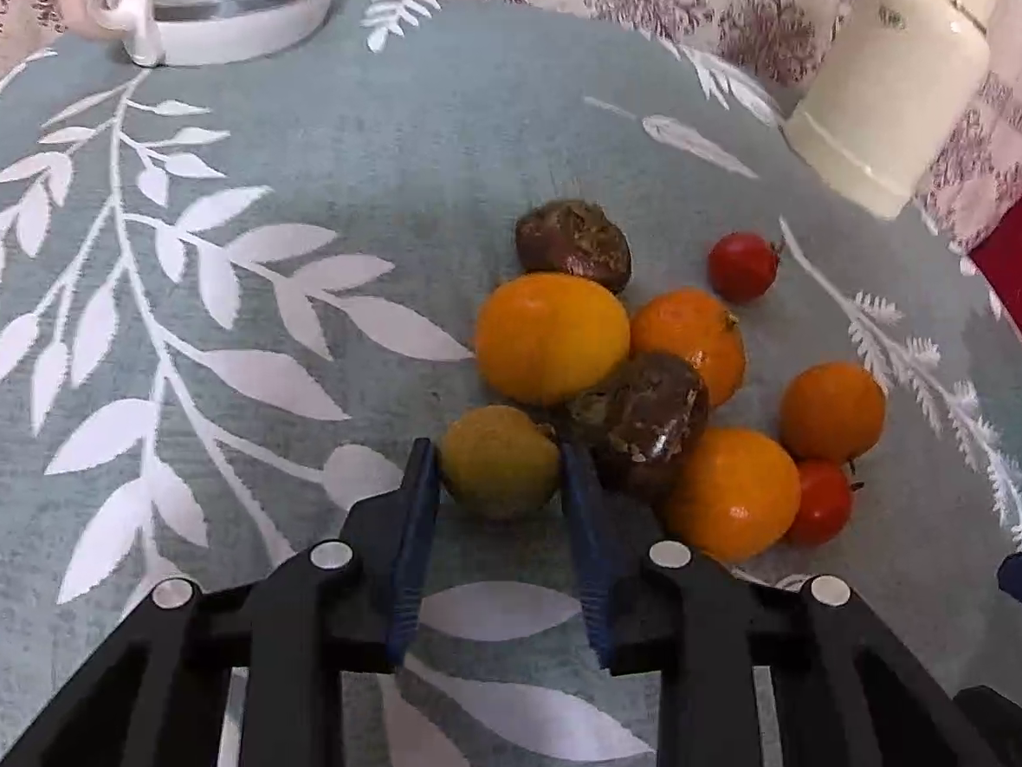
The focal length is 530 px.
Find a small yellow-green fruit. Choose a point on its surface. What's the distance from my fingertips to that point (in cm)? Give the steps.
Where the fingertips would meet: pixel (495, 462), depth ~ 13.1 cm
Small yellow-green fruit: pixel (500, 462), depth ~ 11.3 cm
Forward = object depth - fingertip depth = 11.3 - 13.1 = -1.8 cm
Right of the fingertips ~ 0.1 cm
Down from the fingertips ~ -0.5 cm
Straight-line distance = sqrt(forward**2 + right**2 + down**2) = sqrt((-1.8)**2 + 0.1**2 + (-0.5)**2) = 1.9 cm
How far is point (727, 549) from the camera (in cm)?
11.7
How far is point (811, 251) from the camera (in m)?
0.251
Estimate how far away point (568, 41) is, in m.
0.361
